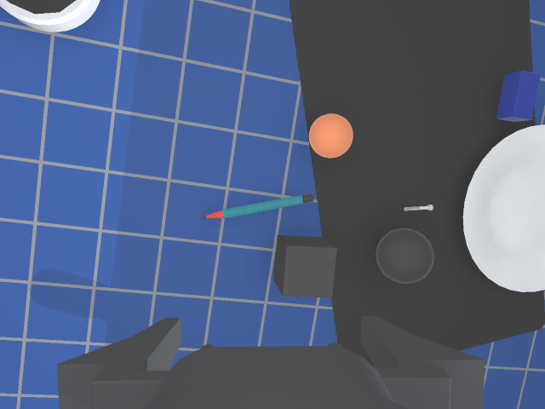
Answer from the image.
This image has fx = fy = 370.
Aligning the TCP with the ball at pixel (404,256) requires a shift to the right.
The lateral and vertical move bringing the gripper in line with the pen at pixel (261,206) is 0.9 centimetres to the left and 3.2 centimetres up.
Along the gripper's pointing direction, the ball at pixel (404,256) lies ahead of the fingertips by 21.1 centimetres.
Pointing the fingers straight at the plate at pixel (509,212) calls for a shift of 27.7 centimetres to the right and 2.1 centimetres up.
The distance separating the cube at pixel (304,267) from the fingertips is 20.4 centimetres.
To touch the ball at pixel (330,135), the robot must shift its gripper 5.6 centimetres to the right, 9.9 centimetres up and 20.3 centimetres forward.
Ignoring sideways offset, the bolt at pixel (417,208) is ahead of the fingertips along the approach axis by 26.3 centimetres.
